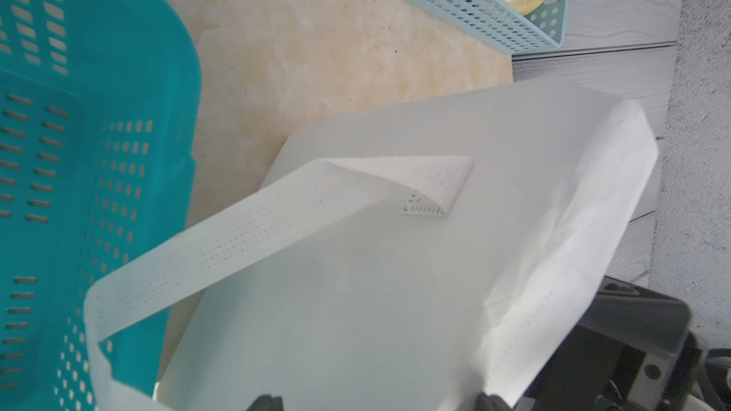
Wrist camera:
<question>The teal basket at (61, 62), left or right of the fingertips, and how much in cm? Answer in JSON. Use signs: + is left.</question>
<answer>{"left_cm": 16.5}</answer>
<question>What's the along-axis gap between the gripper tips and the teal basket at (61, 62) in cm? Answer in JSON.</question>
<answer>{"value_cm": 12.2}</answer>
